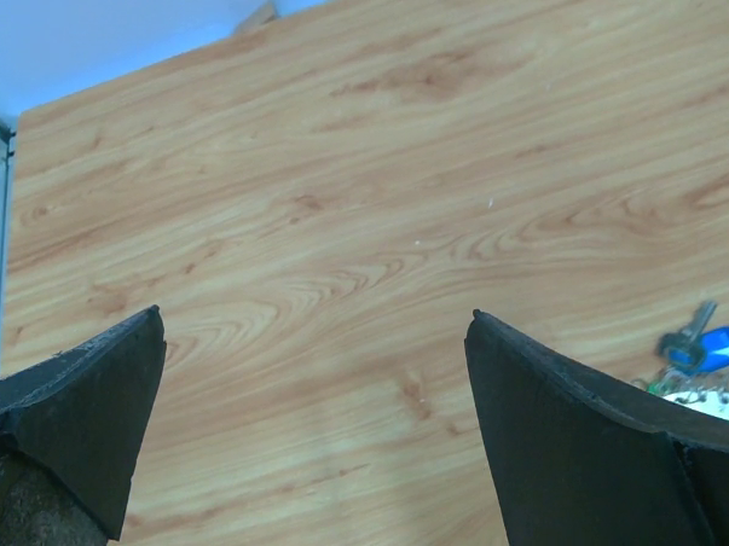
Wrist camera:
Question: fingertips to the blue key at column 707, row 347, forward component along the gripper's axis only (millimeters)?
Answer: 80 mm

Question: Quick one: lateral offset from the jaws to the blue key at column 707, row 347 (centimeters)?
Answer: right 24.1 cm

